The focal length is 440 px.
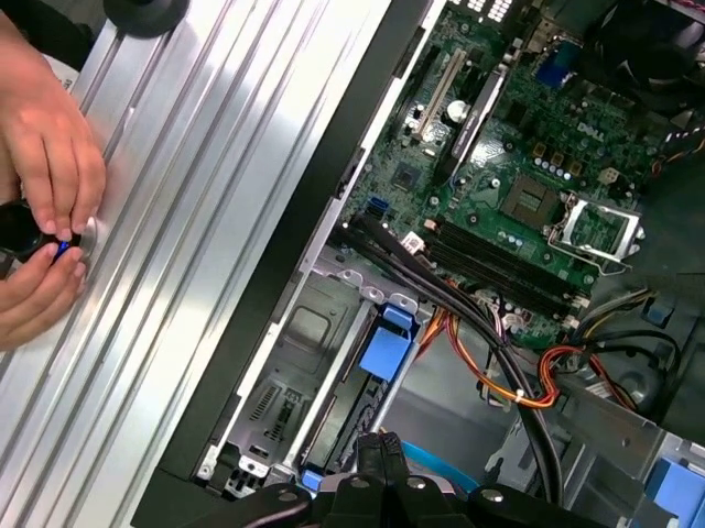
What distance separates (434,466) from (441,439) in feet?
0.433

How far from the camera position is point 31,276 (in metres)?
0.355

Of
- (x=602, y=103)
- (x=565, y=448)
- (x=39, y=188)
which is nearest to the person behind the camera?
(x=39, y=188)

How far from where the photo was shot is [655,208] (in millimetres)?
369

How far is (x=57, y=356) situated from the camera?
0.405 metres

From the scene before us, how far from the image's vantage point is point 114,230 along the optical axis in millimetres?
407

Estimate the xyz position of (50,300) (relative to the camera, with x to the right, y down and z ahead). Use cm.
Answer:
(-26.0, 2.8, 37.1)

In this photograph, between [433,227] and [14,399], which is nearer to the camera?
[433,227]

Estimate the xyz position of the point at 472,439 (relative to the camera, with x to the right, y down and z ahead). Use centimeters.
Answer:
(11.2, 16.0, 40.7)

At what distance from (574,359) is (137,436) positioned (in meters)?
0.402

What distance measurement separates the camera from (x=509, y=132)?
0.393 meters

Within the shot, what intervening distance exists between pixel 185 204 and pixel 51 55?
556 millimetres

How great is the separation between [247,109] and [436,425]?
1.135ft

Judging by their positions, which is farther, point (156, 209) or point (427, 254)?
point (156, 209)

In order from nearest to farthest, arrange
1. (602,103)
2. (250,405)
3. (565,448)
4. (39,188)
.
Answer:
(250,405), (39,188), (565,448), (602,103)

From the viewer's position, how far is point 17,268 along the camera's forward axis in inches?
14.14

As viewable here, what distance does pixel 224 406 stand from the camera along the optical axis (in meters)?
0.233

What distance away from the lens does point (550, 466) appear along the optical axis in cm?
28.8

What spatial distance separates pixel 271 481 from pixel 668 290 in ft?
1.117

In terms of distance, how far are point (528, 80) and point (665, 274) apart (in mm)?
203

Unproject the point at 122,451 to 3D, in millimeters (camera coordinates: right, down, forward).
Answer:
(-216, 172, 406)

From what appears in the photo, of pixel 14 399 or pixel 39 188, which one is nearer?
pixel 39 188

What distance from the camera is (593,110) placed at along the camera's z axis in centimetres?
39.4
